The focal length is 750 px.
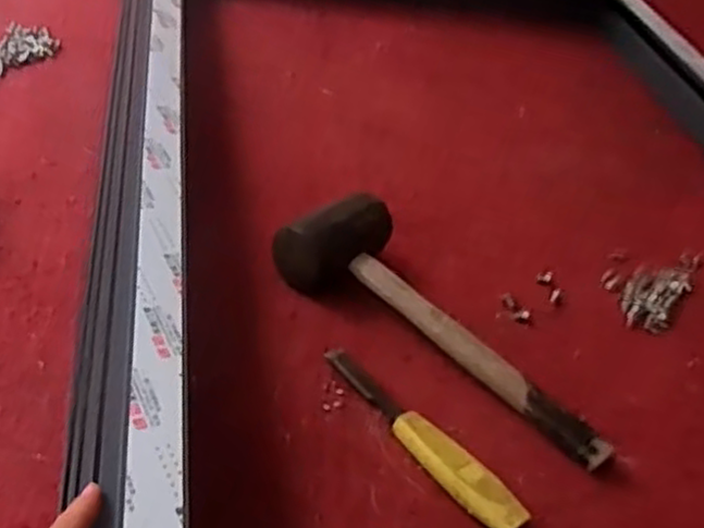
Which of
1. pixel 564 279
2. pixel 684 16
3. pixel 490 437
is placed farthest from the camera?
pixel 684 16

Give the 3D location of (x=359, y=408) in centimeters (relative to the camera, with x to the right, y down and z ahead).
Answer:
(0.3, 11.3, 57.9)

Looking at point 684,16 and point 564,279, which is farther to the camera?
point 684,16

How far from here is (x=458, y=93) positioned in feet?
3.460

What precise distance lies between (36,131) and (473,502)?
0.559m

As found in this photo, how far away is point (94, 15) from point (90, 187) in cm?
37.5

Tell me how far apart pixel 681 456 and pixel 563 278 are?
0.206 meters

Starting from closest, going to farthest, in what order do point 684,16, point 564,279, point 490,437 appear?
1. point 490,437
2. point 564,279
3. point 684,16

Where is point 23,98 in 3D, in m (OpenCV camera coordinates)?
(-0.356, -0.178, 0.793)

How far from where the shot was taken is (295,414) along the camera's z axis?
55.2cm

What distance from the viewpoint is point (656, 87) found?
1104mm

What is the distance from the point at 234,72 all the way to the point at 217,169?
0.702 ft

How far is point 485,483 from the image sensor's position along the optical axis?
53.1 cm

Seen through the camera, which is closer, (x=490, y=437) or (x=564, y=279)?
(x=490, y=437)

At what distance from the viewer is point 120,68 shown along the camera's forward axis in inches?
33.15

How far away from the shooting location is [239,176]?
742mm

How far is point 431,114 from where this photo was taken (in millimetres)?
989

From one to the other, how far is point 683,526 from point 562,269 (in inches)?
11.11

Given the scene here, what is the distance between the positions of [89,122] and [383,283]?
1.193 feet

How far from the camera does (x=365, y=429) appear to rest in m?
0.565

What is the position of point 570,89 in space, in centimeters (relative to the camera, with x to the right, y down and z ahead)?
(26.4, -21.1, 110.6)

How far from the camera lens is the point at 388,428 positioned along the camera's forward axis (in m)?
0.572
